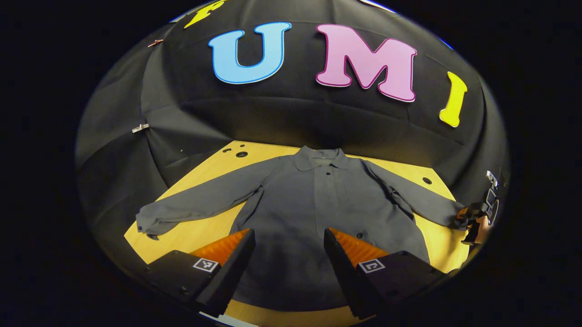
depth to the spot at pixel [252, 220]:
0.322 metres
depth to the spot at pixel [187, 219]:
0.296 metres
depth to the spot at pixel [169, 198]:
0.346 metres
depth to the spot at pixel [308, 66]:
0.370 metres
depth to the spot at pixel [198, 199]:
0.364 metres
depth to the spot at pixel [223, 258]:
0.082 metres
